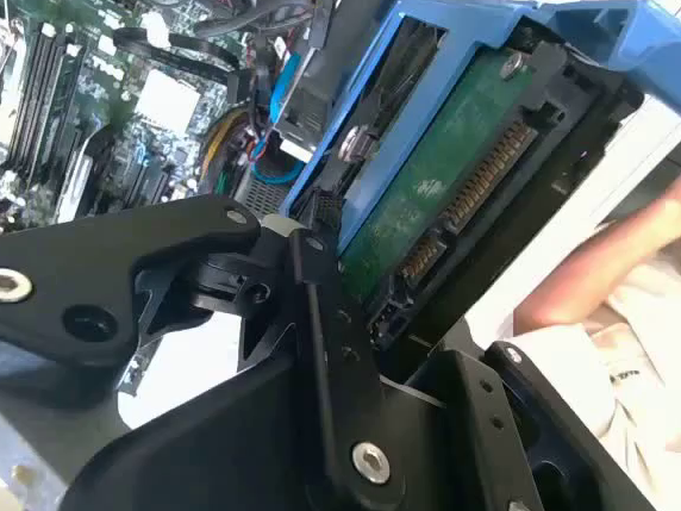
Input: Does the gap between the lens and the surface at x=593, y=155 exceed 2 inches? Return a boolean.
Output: True
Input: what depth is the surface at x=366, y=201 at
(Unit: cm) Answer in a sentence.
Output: The distance between the lens and the surface at x=366, y=201 is 12.9 centimetres.
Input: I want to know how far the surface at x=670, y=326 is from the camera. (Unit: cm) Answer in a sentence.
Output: In this image, the depth of the surface at x=670, y=326 is roughly 67.1 centimetres.
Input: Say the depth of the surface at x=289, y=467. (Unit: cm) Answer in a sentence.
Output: From where the picture was taken, the surface at x=289, y=467 is about 6.6 centimetres away.
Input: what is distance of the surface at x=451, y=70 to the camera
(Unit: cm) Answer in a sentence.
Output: The surface at x=451, y=70 sits 11.3 centimetres from the camera.
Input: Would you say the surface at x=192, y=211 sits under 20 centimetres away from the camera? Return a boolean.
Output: True
